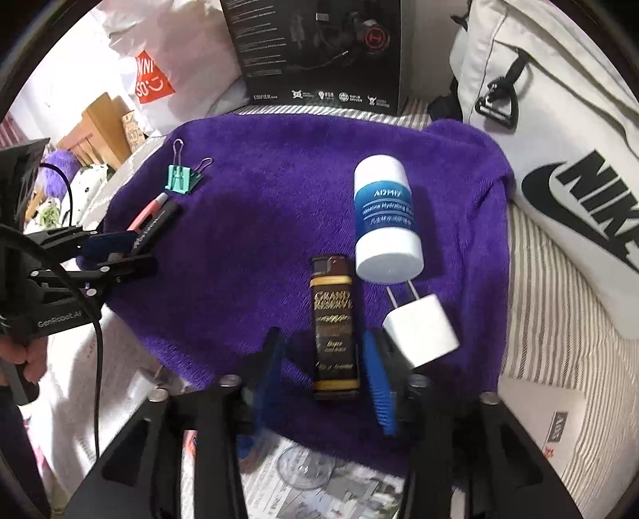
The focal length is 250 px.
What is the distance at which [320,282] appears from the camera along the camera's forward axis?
0.441 ft

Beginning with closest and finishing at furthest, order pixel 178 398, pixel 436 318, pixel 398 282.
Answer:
pixel 178 398 < pixel 436 318 < pixel 398 282

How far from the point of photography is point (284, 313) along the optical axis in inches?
5.46

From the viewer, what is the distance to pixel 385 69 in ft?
0.614

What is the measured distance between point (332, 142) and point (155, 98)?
10.67 inches

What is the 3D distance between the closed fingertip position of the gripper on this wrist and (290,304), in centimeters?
3.0

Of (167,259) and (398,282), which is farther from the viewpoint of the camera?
(167,259)

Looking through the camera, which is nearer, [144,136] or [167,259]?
[167,259]

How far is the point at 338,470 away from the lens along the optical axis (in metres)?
0.099

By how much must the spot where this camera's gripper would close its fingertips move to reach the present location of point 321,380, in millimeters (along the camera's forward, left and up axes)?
(-18, 3, -16)

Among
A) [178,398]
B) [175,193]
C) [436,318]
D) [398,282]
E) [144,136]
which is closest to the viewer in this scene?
[178,398]

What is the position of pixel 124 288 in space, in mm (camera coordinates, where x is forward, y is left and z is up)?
(158, 170, -14)

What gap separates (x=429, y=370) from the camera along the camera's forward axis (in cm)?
10.8

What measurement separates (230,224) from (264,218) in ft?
0.094

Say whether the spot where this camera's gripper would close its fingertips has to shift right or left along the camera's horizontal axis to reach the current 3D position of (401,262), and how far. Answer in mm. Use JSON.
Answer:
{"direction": "right", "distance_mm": 36}

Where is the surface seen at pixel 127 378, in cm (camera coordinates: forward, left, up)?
(13.1, 15.3, -8.3)

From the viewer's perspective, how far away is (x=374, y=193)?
12.9cm

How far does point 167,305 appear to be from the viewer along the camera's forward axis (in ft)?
0.496

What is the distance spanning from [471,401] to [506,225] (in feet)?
0.349

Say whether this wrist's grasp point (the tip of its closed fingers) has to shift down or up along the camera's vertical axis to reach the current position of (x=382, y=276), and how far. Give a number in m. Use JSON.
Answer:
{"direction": "up", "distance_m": 0.034}

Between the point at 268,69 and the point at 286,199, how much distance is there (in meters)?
0.211

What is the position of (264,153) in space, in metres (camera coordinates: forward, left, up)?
(0.210, 0.057, 0.113)

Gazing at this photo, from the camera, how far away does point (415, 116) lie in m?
0.238

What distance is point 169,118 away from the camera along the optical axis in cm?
25.9

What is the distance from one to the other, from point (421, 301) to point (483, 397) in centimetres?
5.4

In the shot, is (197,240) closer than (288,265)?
No

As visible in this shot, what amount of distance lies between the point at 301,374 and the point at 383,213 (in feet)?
0.308
